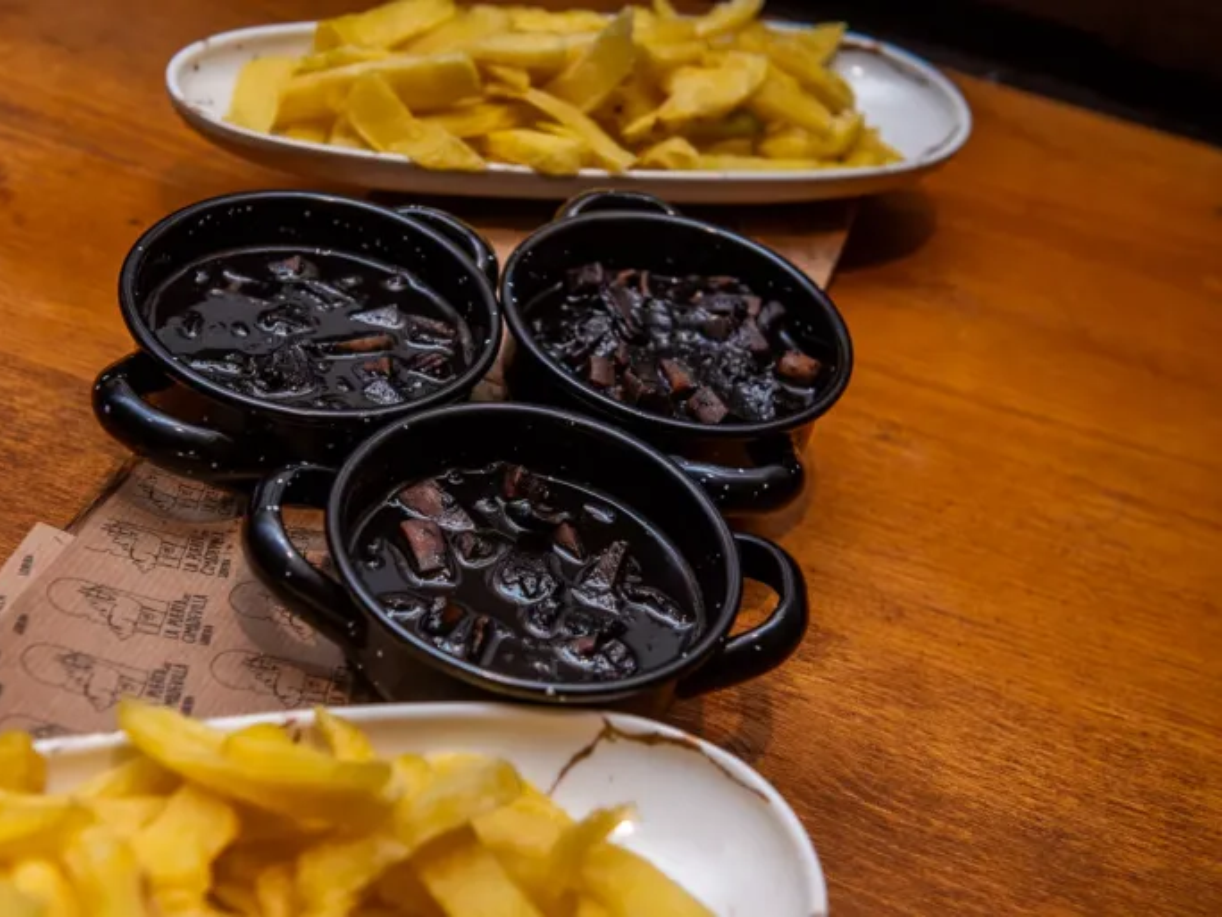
the fried potato at (258, 767) distance from lens:
0.500 m
viewer distance to the thick cut potato wedge at (399, 77):
0.742 m
the fried potato at (258, 767) to the thick cut potato wedge at (399, 77) straight line:
0.326 m
the surface at (401, 471) distance from the black enamel bowl at (551, 458):
0.047 m
distance from the surface at (86, 773) to the surface at (960, 2):
0.751 m
measured depth of the black enamel bowl at (551, 458):
0.607 m
range to the surface at (1047, 445):
0.742 m
